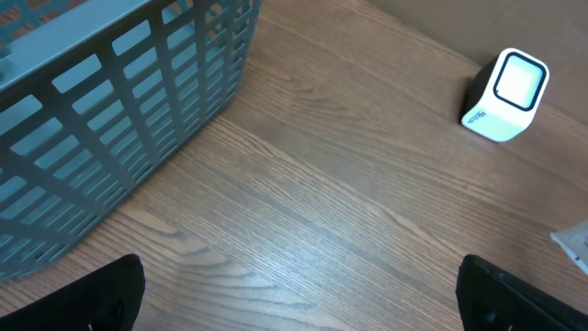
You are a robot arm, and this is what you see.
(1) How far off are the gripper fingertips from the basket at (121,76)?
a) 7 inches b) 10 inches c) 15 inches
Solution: a) 7 inches
